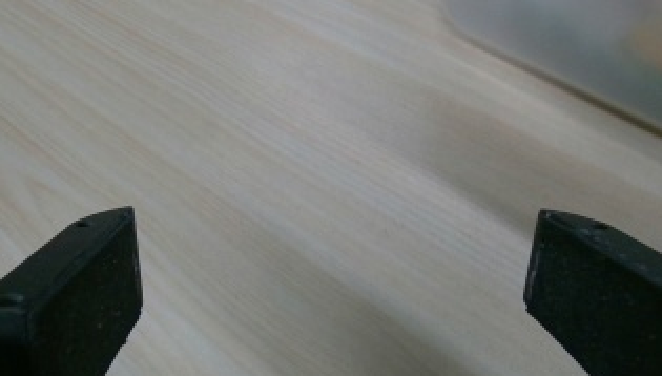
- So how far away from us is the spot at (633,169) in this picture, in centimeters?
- 16.1 cm, roughly.
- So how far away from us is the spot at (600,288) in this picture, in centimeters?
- 8.1 cm, roughly.
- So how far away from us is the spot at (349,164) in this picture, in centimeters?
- 17.5 cm, roughly.
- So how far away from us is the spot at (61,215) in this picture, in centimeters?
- 18.4 cm, roughly.
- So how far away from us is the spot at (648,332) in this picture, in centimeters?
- 7.2 cm, roughly.
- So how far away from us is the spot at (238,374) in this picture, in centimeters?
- 15.3 cm, roughly.
